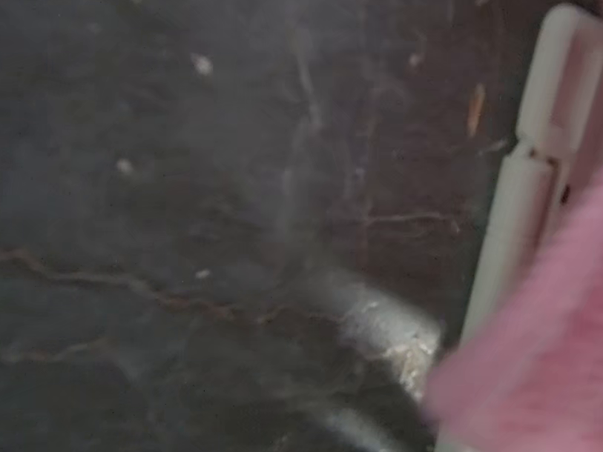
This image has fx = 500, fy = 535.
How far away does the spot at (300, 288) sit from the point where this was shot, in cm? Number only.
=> 7.2
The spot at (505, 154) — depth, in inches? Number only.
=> 2.8
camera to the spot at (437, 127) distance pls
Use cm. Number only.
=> 6.9
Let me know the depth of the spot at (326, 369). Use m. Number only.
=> 0.076
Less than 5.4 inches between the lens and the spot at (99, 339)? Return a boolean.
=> True
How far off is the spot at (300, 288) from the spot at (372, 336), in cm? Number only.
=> 1.4
